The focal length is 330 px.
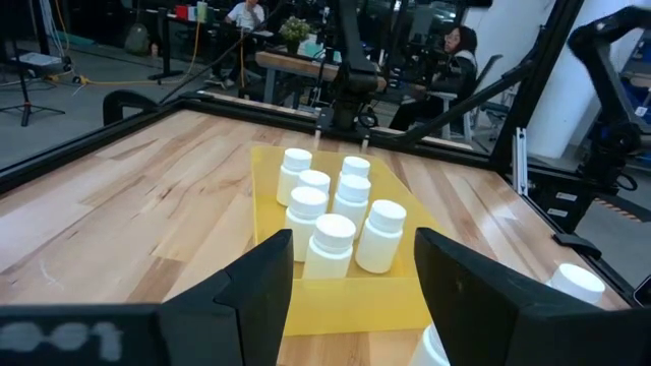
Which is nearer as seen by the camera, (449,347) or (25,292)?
(449,347)

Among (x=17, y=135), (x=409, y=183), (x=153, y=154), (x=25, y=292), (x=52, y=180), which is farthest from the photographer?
(x=17, y=135)

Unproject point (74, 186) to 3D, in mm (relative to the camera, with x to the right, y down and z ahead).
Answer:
(-304, 0, 391)

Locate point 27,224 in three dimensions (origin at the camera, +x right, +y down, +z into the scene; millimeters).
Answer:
(-296, 37, 321)

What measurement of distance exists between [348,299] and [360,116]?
550 mm

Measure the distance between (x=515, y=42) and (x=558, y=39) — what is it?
2.999m

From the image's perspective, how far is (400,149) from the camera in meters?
0.746

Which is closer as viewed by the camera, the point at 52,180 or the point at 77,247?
the point at 77,247

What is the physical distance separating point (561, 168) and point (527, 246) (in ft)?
1.355

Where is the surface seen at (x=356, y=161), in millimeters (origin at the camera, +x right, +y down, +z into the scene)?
(37, -34, 432)

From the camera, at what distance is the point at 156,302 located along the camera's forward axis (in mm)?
267

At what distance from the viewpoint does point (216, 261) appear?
1.061 feet

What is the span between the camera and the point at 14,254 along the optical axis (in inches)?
11.19

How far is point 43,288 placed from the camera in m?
0.261

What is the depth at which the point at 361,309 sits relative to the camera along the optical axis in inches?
10.29

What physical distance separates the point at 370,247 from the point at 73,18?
520.1 cm

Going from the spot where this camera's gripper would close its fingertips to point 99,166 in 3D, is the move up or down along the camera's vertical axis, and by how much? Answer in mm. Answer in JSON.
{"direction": "up", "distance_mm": 47}

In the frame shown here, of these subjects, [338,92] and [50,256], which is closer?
[50,256]

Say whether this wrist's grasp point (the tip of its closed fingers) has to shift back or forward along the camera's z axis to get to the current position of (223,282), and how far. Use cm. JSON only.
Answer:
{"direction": "back", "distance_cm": 4.0}

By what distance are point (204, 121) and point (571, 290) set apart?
2.155ft

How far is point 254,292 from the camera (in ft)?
0.220

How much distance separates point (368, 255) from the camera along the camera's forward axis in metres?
0.344

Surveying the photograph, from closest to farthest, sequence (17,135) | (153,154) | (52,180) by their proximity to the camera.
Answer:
(52,180) < (153,154) < (17,135)

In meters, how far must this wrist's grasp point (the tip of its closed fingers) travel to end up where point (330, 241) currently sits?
0.169

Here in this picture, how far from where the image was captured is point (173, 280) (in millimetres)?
292

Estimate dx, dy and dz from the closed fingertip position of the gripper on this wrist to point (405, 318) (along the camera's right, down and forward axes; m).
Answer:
(0.056, 0.094, 0.171)

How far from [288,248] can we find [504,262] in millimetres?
411
